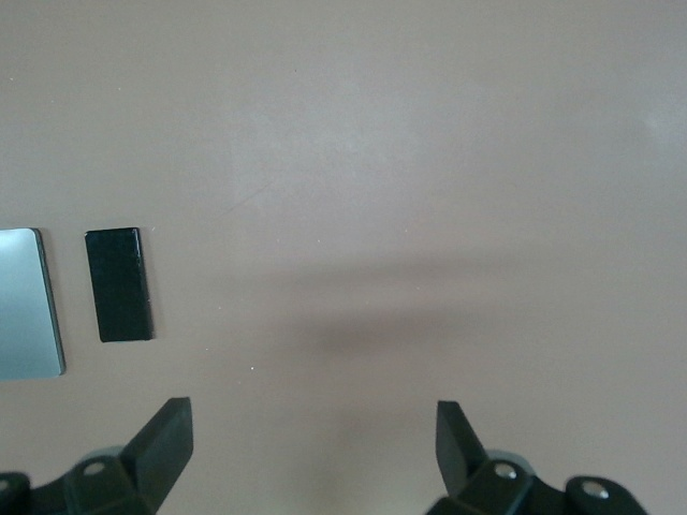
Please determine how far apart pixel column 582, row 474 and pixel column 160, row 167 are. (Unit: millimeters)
740 millimeters.
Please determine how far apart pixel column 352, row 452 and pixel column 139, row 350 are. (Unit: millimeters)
341 millimeters.
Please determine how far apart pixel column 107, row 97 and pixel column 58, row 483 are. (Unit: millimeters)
558 millimeters.
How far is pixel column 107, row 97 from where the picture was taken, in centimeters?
53.6 centimeters.
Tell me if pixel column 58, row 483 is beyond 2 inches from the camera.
Yes.
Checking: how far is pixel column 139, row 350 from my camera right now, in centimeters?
58.7 centimeters.
